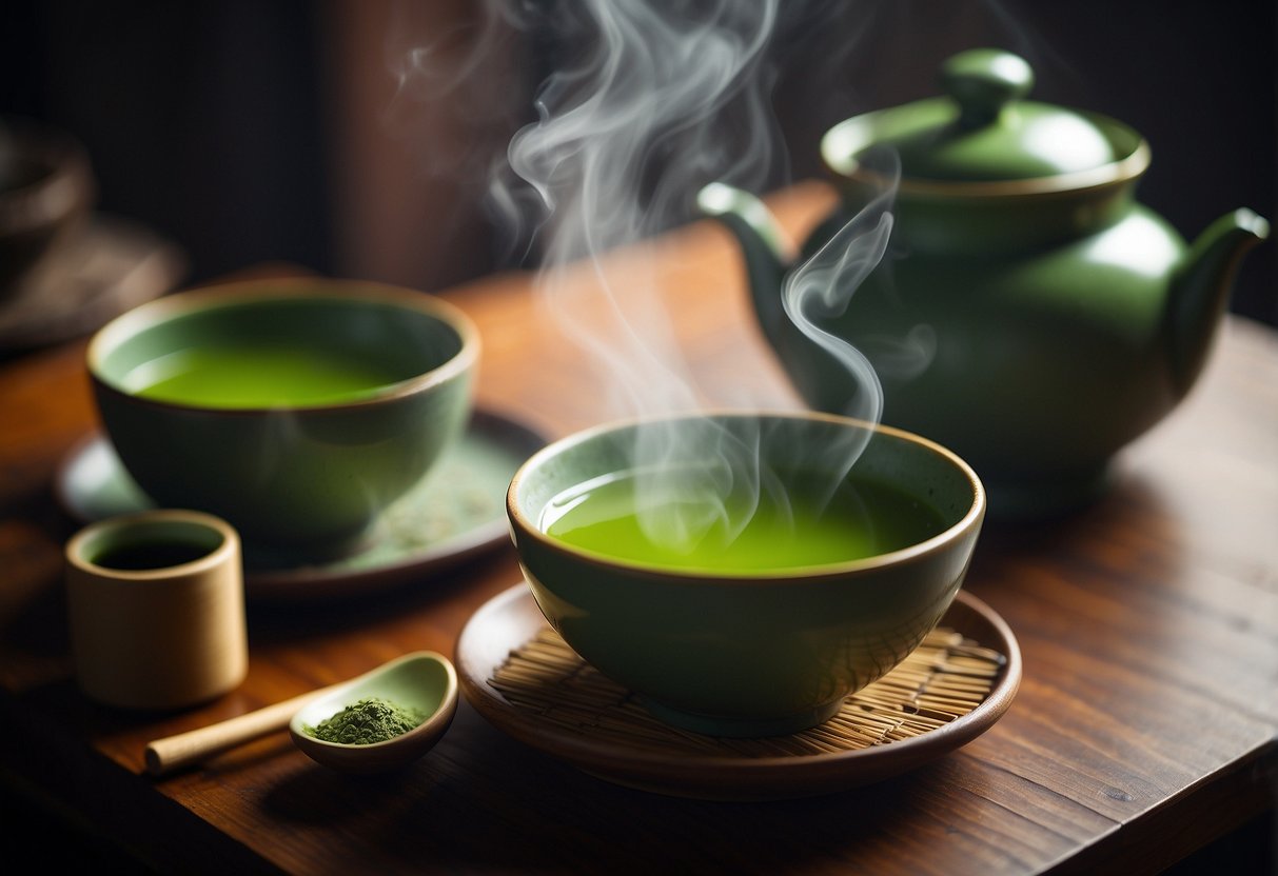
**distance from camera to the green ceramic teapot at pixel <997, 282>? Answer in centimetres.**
Approx. 68.8 cm

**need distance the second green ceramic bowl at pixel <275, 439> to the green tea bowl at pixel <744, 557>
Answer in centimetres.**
Approx. 15.6 cm

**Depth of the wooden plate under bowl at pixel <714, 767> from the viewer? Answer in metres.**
Approx. 0.532 m

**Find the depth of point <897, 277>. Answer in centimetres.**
Approx. 70.2 cm

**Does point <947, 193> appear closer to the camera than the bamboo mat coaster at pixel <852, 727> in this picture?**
Nope

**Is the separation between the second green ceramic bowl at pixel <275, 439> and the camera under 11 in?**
Nope

